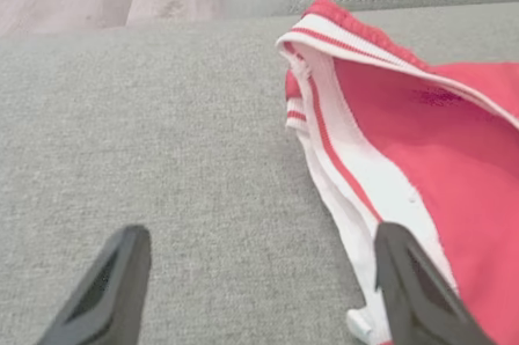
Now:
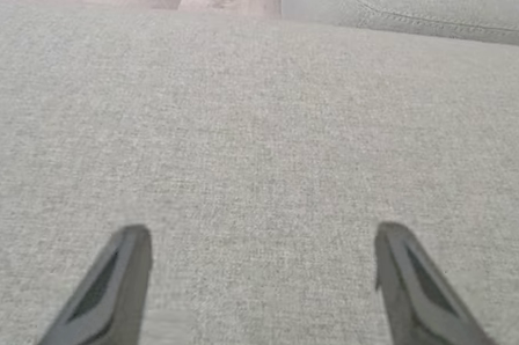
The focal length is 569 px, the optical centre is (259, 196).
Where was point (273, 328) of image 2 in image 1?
out of view
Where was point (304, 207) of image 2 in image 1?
[211, 213]
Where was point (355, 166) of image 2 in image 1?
[265, 160]
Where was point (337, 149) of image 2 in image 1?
[247, 146]
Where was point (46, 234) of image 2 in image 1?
out of view
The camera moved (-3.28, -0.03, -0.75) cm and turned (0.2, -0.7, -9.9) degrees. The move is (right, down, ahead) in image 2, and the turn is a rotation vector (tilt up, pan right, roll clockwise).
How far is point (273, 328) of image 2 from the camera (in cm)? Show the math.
Same point in image 1: out of view, so can't triangulate
Depth ~ 17.3 cm
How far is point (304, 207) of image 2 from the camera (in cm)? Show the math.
Same point in image 1: (211, 213)
Lens distortion: small
Without the rotation = (211, 213) rotated by (-0.2, 0.7, 9.9) degrees = (216, 207)
Shift in x = 216 - 304 = -88 px
Pixels from centre = 216 - 259 = -43 px
Depth = (focal length * move right - pixels from centre * move ahead) / shift = (569 * (-3.28) - (-43) * (-0.75)) / (-88) = (-1866.32 - 32.25) / (-88) = -1898.57 / (-88) = 21.6 cm
